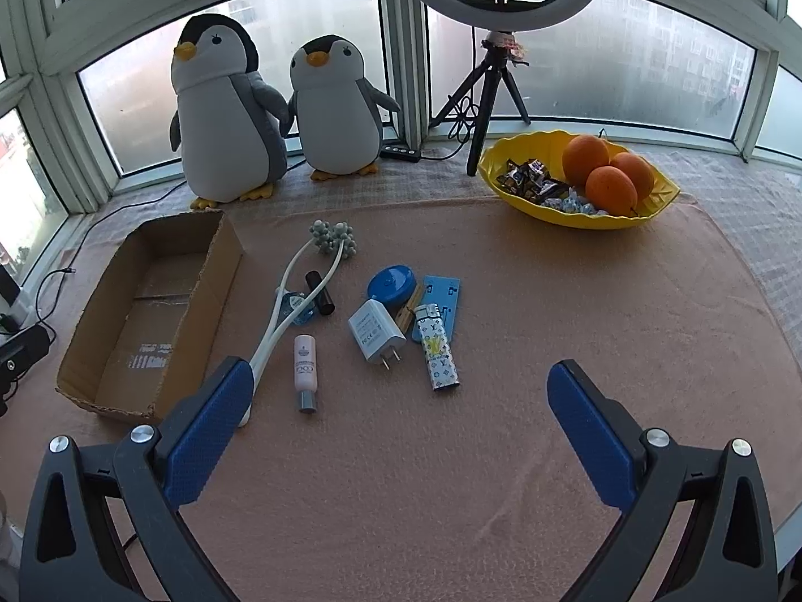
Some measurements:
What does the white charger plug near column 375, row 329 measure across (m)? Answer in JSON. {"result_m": 0.037}
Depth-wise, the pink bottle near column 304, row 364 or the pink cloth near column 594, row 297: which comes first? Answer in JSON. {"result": "pink bottle"}
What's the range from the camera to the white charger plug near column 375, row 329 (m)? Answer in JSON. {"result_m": 0.295}
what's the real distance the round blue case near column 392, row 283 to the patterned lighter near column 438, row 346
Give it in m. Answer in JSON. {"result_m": 0.081}
